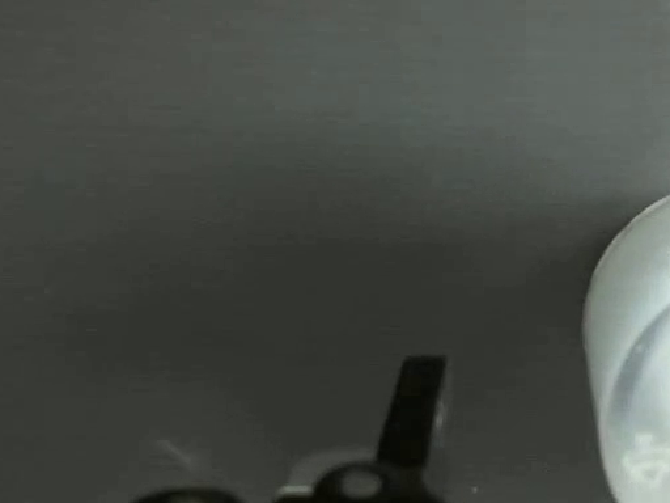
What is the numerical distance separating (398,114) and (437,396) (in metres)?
0.070

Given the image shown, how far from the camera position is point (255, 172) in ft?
0.650

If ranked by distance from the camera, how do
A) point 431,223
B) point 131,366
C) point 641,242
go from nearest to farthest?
1. point 641,242
2. point 431,223
3. point 131,366

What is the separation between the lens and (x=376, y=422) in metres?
0.210

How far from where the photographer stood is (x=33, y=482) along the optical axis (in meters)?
0.228

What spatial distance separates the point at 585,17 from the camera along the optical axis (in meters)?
0.178

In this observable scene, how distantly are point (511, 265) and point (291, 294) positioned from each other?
0.151 feet

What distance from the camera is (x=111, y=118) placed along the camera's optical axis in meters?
0.200

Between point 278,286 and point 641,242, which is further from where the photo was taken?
point 278,286

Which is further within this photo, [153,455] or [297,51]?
[153,455]

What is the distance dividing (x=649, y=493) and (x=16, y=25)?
14.5 centimetres

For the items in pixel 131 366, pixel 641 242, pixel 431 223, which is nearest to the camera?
pixel 641 242

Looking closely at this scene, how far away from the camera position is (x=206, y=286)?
20.7 cm

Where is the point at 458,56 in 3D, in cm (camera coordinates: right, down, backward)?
(2.4, -3.7, -18.4)

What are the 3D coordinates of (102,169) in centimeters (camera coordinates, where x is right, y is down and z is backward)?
(-4.4, -1.6, -20.4)

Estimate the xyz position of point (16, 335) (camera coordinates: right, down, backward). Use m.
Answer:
(-0.065, 0.018, -0.218)

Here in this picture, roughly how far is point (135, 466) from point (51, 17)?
0.095 metres

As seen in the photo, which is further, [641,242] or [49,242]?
[49,242]

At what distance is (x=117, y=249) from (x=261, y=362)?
0.120ft

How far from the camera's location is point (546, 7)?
0.585ft

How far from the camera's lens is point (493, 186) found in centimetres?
19.0

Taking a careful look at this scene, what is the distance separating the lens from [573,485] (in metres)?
0.206

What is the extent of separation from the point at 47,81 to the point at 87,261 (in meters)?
0.036
